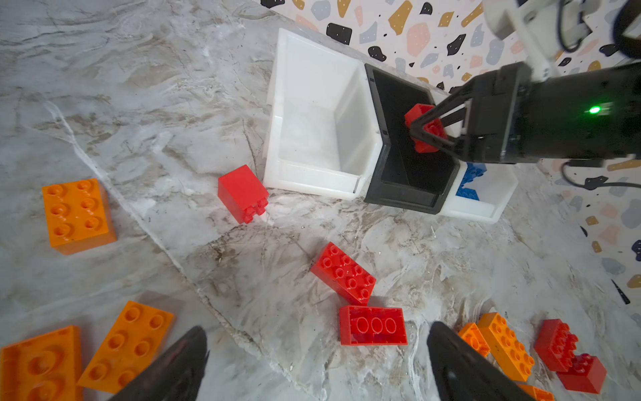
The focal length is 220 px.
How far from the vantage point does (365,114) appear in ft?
0.895

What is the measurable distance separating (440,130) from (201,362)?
0.303 m

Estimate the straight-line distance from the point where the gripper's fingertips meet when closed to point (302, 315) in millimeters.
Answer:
132

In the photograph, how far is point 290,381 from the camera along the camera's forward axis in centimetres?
19.2

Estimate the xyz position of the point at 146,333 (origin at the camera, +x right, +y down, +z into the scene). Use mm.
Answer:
(-119, 79, 156)

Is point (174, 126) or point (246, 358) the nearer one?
point (246, 358)

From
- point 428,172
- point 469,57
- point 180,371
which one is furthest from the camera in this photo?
point 469,57

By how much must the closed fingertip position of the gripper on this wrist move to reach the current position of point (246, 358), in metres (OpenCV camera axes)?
(-0.057, 0.063, 0.093)

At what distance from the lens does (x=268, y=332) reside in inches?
7.92

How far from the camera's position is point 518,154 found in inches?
7.40

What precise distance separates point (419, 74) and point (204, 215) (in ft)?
1.981

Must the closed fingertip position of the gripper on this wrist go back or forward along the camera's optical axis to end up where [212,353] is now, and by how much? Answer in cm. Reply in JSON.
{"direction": "forward", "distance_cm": 8.6}

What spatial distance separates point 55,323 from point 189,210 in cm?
11.3

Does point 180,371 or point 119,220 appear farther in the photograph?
point 119,220

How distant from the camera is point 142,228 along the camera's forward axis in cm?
19.9

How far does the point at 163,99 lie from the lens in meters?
0.262

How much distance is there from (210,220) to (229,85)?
190mm

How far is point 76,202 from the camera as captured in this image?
6.83 inches

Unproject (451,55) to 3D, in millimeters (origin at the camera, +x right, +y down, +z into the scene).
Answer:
(320, -345, 533)

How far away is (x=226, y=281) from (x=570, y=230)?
0.723 meters

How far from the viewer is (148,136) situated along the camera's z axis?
0.236 metres

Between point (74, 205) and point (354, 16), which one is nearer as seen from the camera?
point (74, 205)

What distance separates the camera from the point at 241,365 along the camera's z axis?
0.184m

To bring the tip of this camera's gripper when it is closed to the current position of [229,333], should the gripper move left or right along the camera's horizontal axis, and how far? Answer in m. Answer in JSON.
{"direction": "left", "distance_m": 0.073}

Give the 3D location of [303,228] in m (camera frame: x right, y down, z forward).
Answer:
(-0.014, 0.019, 0.259)

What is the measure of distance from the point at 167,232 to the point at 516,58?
2.591ft

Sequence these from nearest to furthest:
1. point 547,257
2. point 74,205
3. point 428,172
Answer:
1. point 74,205
2. point 428,172
3. point 547,257
